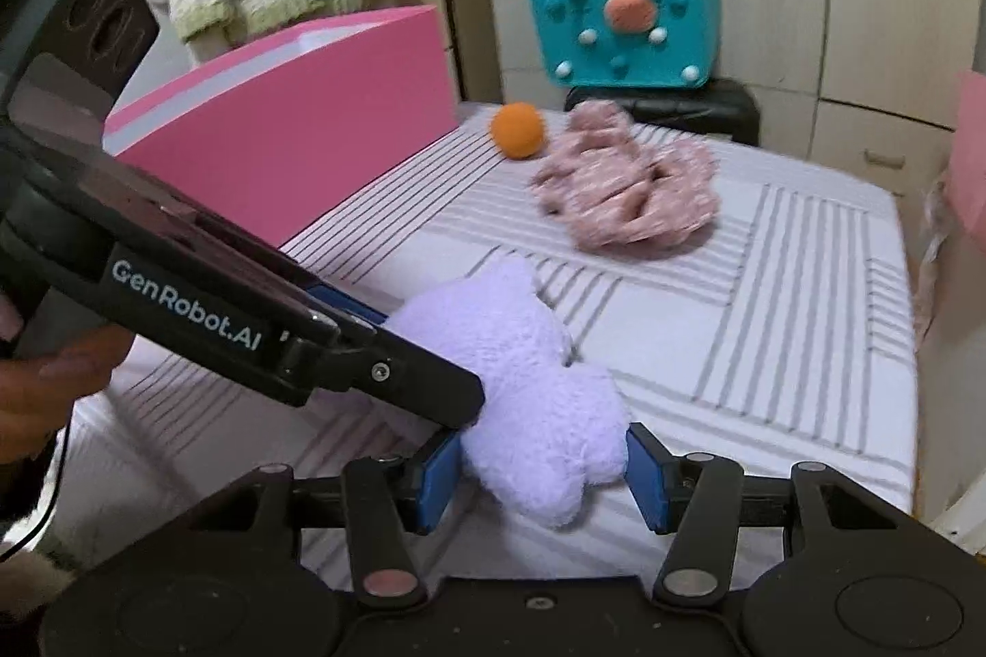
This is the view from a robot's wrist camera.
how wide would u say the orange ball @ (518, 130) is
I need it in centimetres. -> My estimate is 4.0 cm.
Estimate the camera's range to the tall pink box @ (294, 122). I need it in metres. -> It's about 0.274 m away.
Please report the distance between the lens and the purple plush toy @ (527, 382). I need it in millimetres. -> 143 mm from the camera.
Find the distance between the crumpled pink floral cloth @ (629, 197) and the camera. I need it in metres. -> It's 0.238 m away.
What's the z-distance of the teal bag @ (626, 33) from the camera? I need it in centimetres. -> Looks like 75.6 cm.
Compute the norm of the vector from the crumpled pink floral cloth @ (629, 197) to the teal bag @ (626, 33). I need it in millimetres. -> I'd say 680 mm.
